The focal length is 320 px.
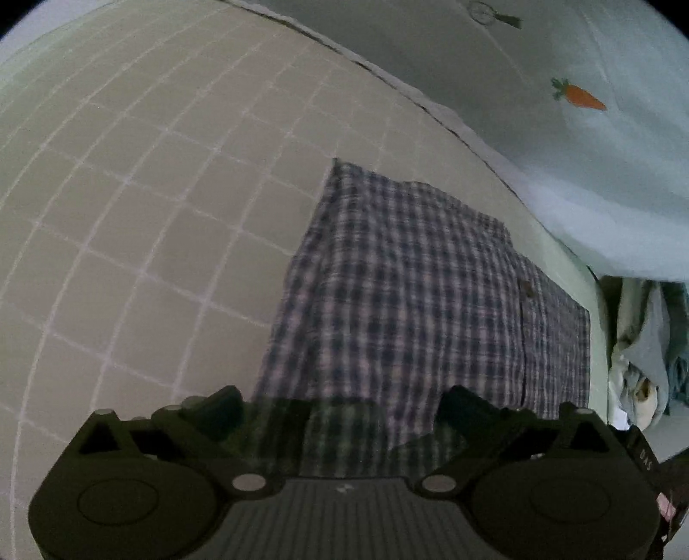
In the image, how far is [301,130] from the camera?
22.9 cm

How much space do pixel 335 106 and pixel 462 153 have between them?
201 mm

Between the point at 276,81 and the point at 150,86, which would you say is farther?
the point at 276,81

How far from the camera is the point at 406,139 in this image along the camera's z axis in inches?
12.09

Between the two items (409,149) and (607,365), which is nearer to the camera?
(409,149)

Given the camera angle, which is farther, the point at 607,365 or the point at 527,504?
the point at 607,365

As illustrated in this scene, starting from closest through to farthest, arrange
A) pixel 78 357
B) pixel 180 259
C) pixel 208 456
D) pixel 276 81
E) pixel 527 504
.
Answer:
1. pixel 527 504
2. pixel 208 456
3. pixel 78 357
4. pixel 180 259
5. pixel 276 81

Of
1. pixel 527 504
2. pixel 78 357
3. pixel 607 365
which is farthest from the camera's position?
pixel 607 365

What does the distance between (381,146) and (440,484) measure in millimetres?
290

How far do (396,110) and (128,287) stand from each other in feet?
1.07

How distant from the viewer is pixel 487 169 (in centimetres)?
40.8

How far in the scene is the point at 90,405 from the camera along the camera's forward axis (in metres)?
0.11

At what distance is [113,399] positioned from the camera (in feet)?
0.40

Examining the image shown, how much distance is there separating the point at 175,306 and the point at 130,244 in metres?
0.04

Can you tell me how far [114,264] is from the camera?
137 mm

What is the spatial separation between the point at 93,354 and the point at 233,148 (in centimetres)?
15.8

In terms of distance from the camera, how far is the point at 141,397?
129mm

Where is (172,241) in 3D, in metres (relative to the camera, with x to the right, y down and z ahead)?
(-0.098, -0.036, 0.157)

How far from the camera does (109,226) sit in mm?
138

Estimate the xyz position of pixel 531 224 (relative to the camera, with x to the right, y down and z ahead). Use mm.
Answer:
(291, -130, 438)

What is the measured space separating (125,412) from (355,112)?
1.005ft

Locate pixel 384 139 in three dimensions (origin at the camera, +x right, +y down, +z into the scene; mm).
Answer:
(37, -164, 285)

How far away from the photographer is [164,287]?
15.0 cm
